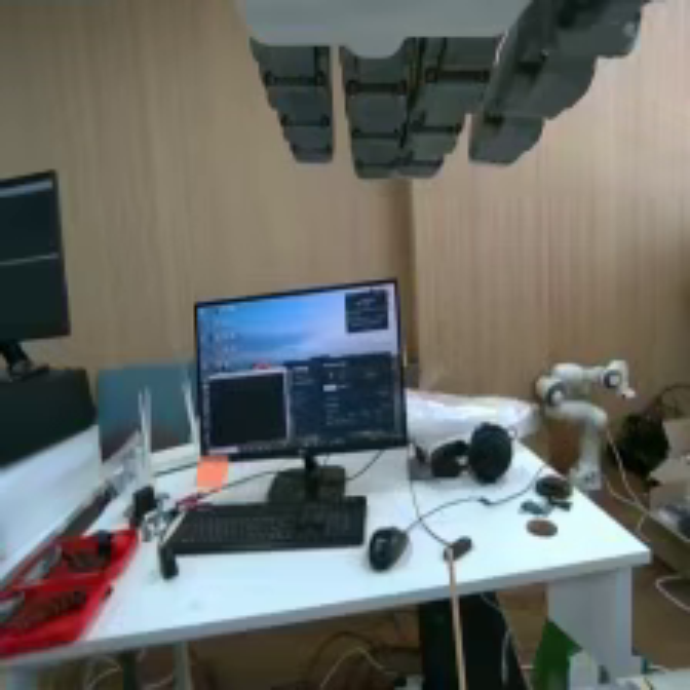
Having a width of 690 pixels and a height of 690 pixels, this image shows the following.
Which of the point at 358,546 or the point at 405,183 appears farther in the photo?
the point at 405,183

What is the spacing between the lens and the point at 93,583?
0.79 m

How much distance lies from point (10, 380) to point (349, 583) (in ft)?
3.19

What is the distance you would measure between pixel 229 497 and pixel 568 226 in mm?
2410

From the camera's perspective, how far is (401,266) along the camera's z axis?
2.68 metres

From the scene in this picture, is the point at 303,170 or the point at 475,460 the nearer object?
the point at 475,460

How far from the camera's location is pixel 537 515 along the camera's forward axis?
2.907ft

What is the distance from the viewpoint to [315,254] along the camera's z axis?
8.668 ft

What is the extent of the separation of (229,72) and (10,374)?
6.362ft

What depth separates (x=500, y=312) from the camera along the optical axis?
8.534 feet

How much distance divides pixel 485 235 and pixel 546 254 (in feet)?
1.35

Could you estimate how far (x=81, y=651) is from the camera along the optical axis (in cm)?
69.1

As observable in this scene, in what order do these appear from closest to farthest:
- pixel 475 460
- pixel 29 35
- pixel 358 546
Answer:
pixel 358 546
pixel 475 460
pixel 29 35

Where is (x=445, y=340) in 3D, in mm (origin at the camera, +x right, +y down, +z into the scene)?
(584, -15, 2583)

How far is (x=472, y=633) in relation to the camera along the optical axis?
108.5 cm

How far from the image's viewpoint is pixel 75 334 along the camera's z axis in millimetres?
2622

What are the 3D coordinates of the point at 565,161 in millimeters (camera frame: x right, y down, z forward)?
(1326, -844, 2578)

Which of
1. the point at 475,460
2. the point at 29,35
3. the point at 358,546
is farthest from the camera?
the point at 29,35

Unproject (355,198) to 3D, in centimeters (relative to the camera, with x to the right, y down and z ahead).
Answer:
(3.8, -67.9, 262.3)

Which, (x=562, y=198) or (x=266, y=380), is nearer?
(x=266, y=380)

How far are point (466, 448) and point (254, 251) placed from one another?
1.87m

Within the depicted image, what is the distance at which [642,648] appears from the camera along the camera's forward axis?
1.61 metres

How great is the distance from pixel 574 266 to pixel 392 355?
207.7cm
